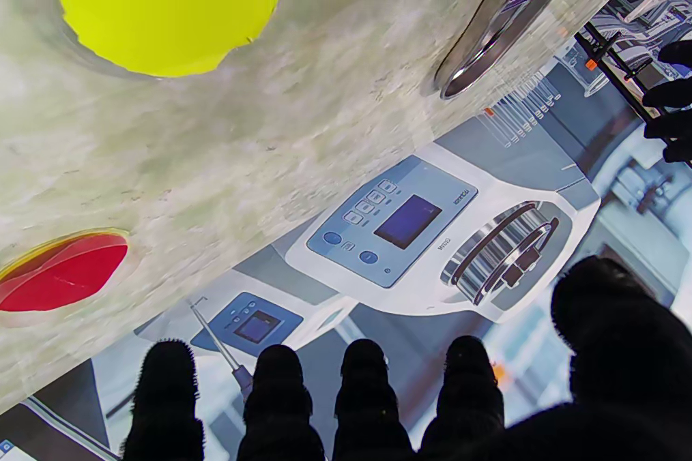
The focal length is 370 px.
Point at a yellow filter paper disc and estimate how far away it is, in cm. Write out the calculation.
Location: (164, 37)
Opposite edges: (78, 37), (256, 37)
Span in pixels = 256 - 78 = 178 px
Real span ≈ 7.1 cm
Depth = focal length × real span / span in pixels = 370 × 7.1 / 178 = 14.8 cm
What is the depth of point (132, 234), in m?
0.264
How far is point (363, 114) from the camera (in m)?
0.367
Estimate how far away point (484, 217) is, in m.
0.771
